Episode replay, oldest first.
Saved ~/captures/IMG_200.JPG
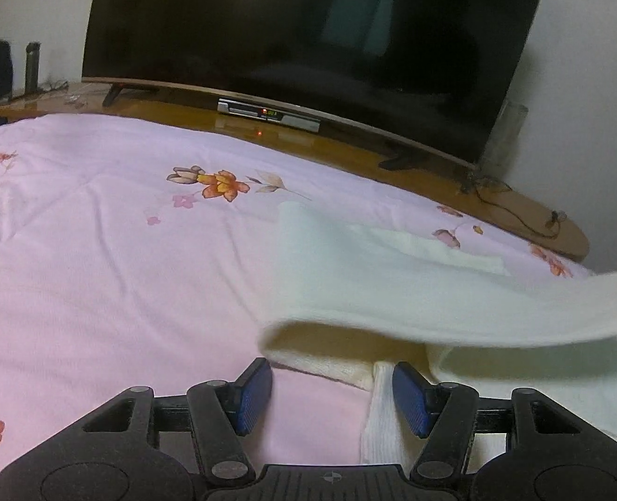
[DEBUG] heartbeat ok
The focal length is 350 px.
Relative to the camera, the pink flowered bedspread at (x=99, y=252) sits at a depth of 18.5 cm.
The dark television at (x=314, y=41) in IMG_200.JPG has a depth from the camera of 70.6 cm.
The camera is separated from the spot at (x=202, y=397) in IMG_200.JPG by 9.1 cm.
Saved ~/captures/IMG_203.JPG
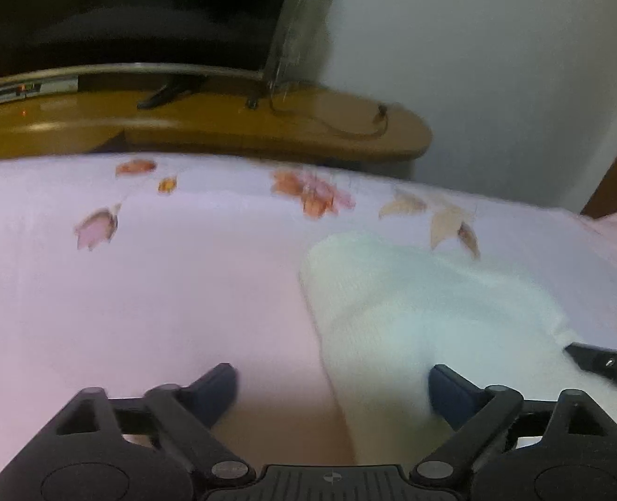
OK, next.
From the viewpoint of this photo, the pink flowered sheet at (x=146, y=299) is 17.1 cm away.
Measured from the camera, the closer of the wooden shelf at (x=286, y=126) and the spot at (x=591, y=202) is the wooden shelf at (x=286, y=126).
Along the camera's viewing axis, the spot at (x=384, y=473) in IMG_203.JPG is 5.8 cm out.
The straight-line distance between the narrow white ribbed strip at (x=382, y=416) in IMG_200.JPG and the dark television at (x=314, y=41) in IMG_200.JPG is 79.4 cm.
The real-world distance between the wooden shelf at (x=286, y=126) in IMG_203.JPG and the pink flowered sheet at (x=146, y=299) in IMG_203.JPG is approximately 50.6 cm.
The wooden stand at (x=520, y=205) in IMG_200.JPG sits 85.2 cm from the camera.
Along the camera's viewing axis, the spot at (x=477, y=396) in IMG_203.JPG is 9.6 cm out.
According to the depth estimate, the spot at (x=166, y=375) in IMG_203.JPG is 14.3 cm from the camera.
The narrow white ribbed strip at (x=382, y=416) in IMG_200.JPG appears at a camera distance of 13.3 cm.
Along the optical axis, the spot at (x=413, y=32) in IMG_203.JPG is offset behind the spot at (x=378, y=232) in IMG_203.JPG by 55.1 cm.
